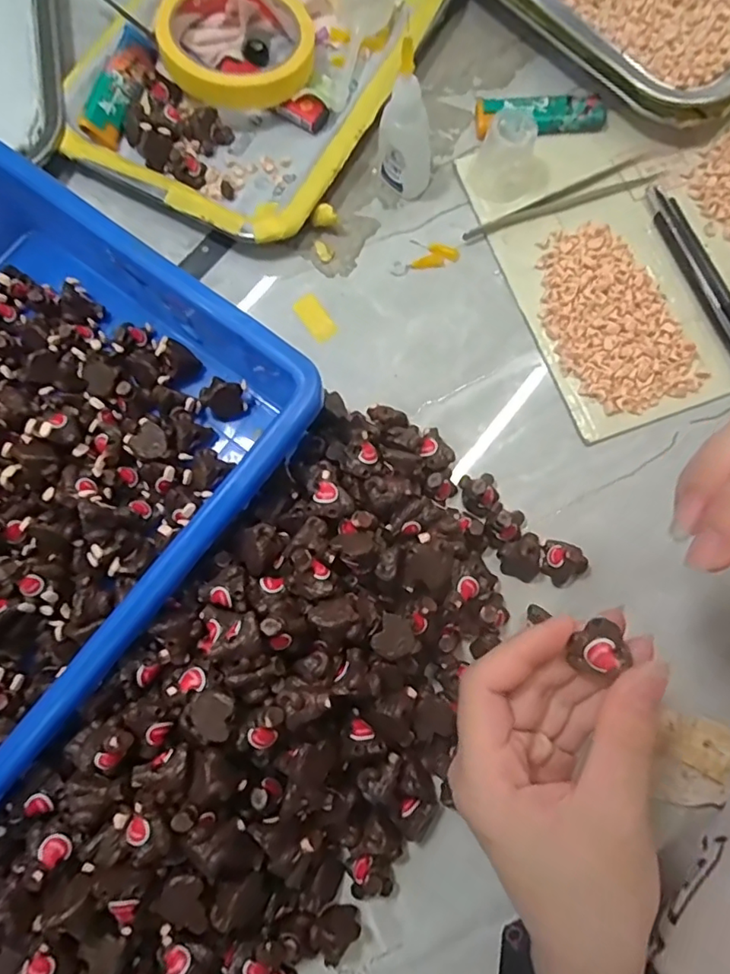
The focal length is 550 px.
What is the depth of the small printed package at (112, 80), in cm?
35.8
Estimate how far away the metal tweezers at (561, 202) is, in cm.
33.7
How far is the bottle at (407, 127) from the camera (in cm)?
30.9
